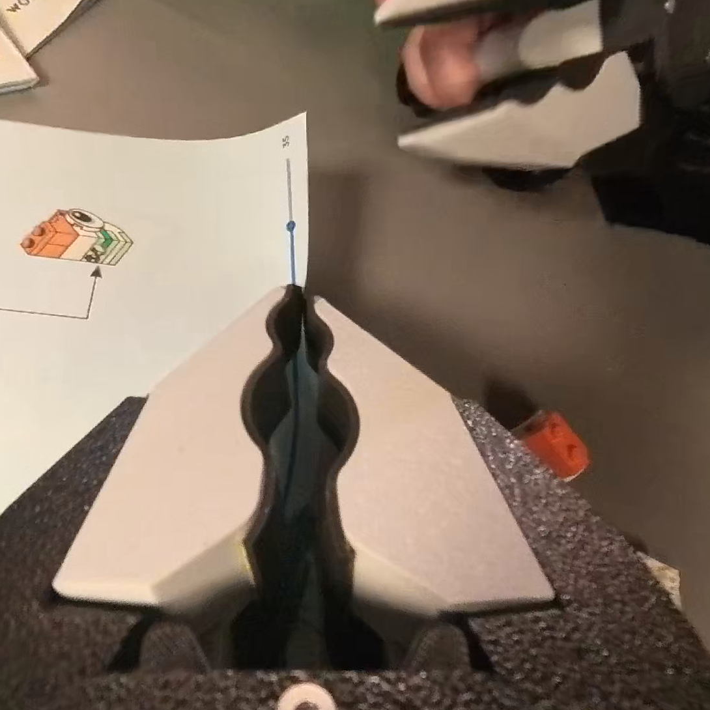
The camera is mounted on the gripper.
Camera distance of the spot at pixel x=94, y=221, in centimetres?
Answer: 15.9 cm
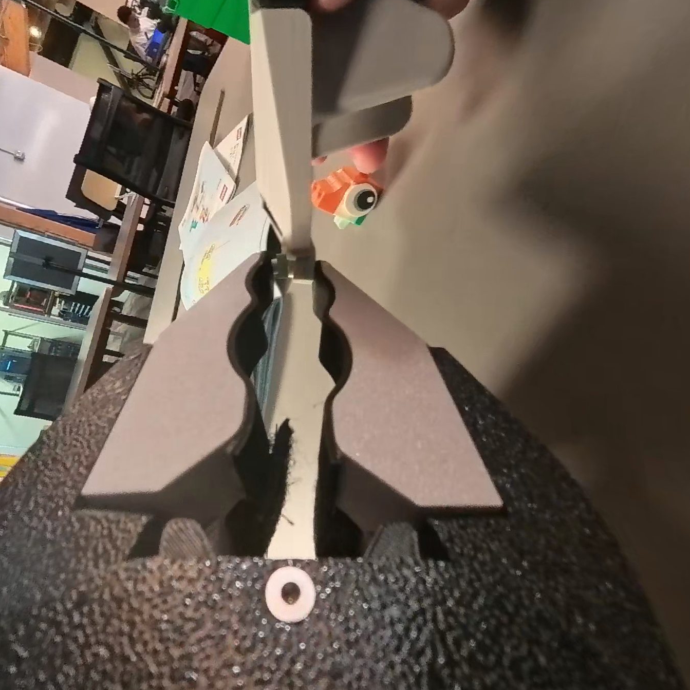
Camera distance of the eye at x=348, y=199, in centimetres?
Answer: 18.6 cm
